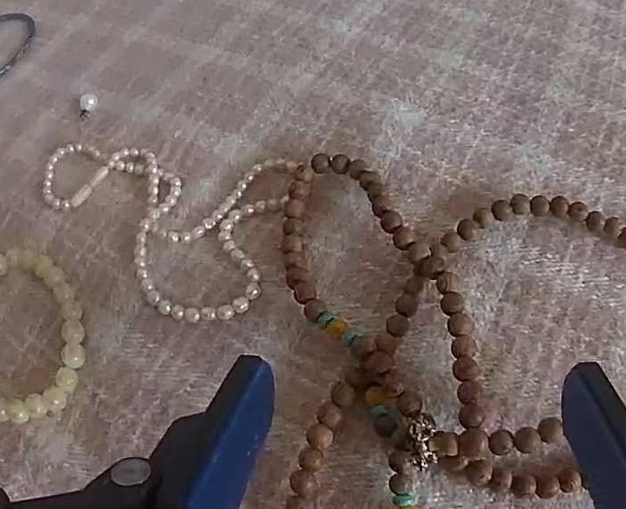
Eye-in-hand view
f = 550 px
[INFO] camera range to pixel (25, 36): 26.3 cm
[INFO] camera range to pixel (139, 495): 7.7 cm
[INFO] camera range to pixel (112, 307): 16.9 cm
